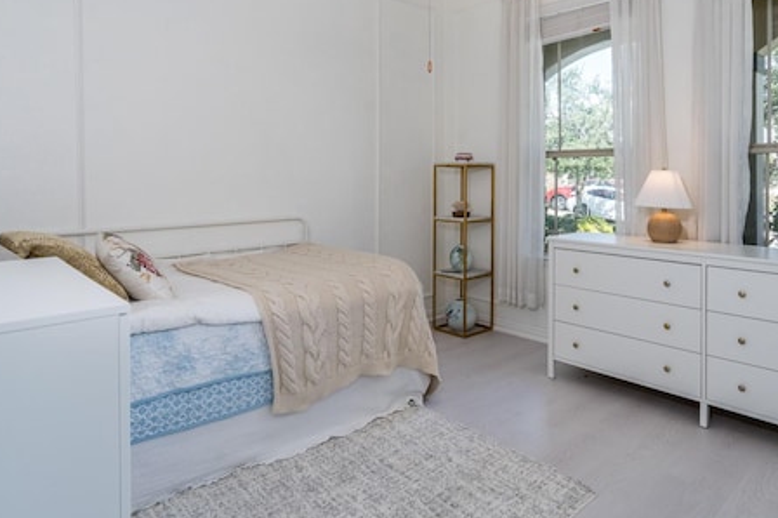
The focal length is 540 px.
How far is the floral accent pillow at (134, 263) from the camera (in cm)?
212.7
